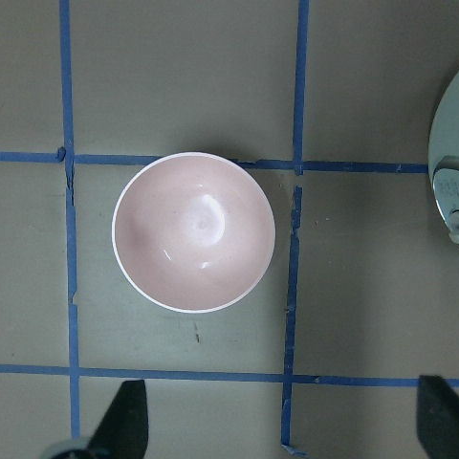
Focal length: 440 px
the empty pink bowl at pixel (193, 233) in-plane gripper correction: Left by 2.6 inches, up by 0.9 inches.
jaw tips to the empty pink bowl forward along the tool axis: 12.3 inches.
